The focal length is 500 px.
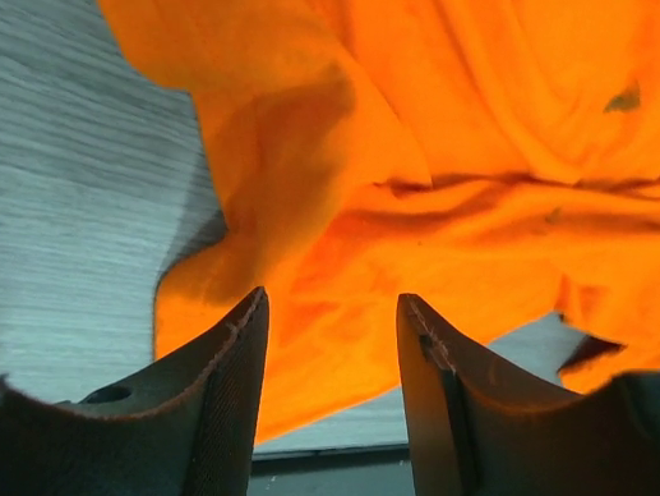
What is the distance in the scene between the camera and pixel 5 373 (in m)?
0.183

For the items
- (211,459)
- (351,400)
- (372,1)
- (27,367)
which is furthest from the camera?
(351,400)

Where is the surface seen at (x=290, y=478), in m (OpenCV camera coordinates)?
(-0.023, 0.137, 0.300)

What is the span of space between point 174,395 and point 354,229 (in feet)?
0.448

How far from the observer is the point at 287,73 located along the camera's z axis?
156mm

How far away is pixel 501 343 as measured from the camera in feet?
1.098

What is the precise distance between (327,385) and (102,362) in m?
0.114

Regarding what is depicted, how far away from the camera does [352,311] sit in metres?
0.235

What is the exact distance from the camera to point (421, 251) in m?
0.223

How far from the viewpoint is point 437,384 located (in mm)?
86

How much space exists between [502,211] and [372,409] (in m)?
0.147

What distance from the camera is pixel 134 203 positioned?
0.170 metres

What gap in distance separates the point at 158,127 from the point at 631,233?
0.256 metres

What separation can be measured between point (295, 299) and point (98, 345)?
0.078m

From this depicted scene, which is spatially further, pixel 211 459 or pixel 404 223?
pixel 404 223

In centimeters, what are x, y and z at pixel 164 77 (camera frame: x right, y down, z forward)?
(-5.0, -5.1, 15.1)

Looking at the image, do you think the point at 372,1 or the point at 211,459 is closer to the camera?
the point at 211,459

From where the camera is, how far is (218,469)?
8.3 cm

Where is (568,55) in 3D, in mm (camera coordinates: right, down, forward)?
(103, -83, 210)

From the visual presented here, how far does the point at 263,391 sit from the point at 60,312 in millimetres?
101

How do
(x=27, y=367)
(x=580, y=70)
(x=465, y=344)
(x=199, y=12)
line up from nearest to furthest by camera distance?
(x=465, y=344) < (x=199, y=12) < (x=27, y=367) < (x=580, y=70)

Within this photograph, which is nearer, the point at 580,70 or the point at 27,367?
the point at 27,367

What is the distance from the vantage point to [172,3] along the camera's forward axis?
0.463ft
